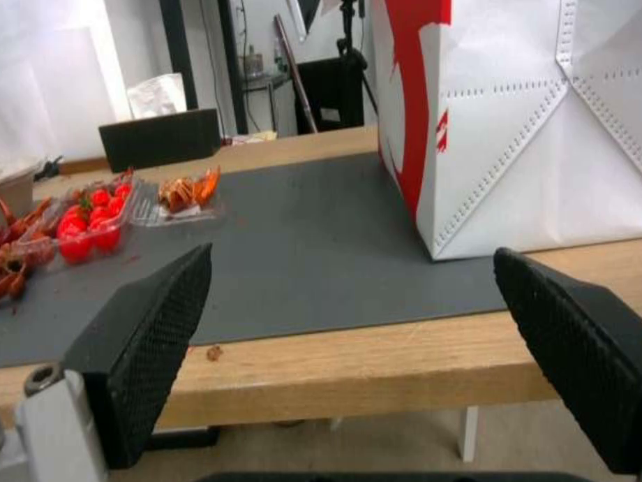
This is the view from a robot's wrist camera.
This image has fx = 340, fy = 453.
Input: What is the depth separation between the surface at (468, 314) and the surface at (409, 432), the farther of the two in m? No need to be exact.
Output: 0.88
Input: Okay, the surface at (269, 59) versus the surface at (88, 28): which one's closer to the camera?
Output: surface at (88, 28)
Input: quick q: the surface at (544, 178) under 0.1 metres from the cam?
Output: nope
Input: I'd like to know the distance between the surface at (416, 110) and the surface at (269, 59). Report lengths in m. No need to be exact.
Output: 2.60
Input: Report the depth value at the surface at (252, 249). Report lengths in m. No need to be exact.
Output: 0.34
